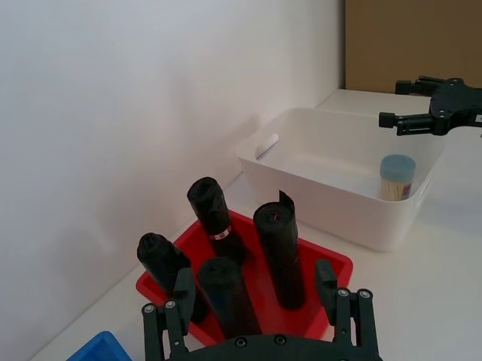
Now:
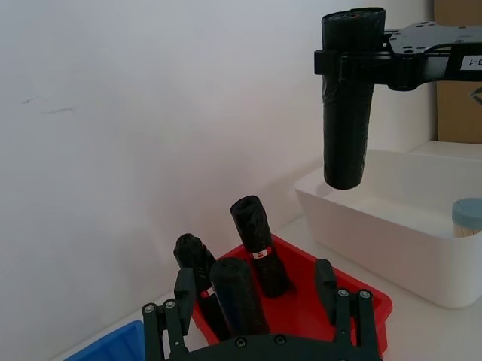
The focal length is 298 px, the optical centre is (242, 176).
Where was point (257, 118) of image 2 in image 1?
[189, 82]
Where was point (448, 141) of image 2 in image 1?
[355, 89]
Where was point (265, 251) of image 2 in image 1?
[226, 231]
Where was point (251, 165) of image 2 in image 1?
[187, 134]
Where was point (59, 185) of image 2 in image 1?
out of view
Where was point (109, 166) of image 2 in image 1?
[20, 163]
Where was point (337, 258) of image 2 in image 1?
hidden
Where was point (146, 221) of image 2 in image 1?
[80, 217]
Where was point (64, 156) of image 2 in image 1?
out of view
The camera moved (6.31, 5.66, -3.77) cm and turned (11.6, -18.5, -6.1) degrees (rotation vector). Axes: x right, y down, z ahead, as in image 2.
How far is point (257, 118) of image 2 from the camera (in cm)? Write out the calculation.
Match in image 1: (189, 82)
Lens distortion: small
Without the rotation = (189, 82) rotated by (-11.6, 18.5, 6.1) degrees = (293, 146)
Parallax in x = 293 - 257 = 36 px
Pixels from centre = 293 - 242 = 51 px
Depth = (focal length · move right - pixels from centre · move ahead) / parallax = (298 · 6.31 - 51 · (-3.77)) / 36 = (1880.38 - (-192.27)) / 36 = 2072.65 / 36 = 57.6 cm
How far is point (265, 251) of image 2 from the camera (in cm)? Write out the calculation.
Match in image 1: (226, 231)
Lens distortion: small
Without the rotation = (226, 231) rotated by (-11.6, 18.5, 6.1) degrees = (317, 303)
Parallax in x = 317 - 265 = 52 px
Pixels from centre = 317 - 242 = 75 px
Depth = (focal length · move right - pixels from centre · move ahead) / parallax = (298 · 6.31 - 75 · (-3.77)) / 52 = (1880.38 - (-282.75)) / 52 = 2163.13 / 52 = 41.6 cm
